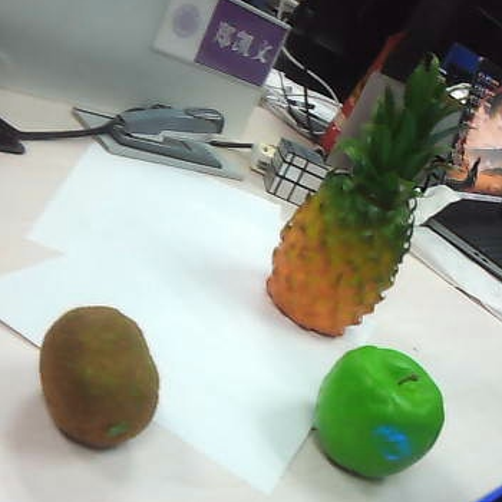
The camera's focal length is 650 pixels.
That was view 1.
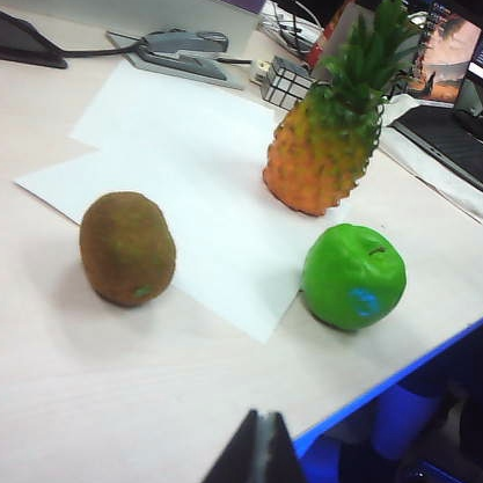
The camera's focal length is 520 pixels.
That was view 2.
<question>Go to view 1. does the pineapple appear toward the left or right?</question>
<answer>Right.</answer>
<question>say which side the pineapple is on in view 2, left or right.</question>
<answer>Right.</answer>
